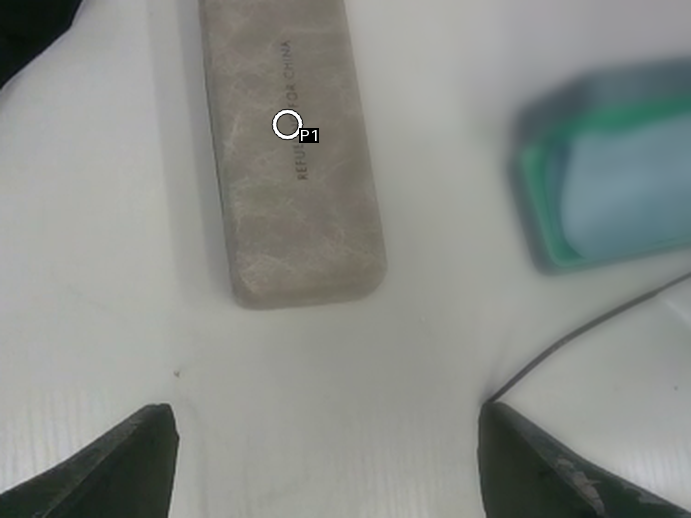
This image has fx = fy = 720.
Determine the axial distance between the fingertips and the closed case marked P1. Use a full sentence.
Along the gripper's pointing direction, the closed case marked P1 lies ahead of the fingertips by 18.7 cm.

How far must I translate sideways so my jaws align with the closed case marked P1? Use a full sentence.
Measured sideways from the fingers, the position of the closed case marked P1 is 1.7 cm to the left.

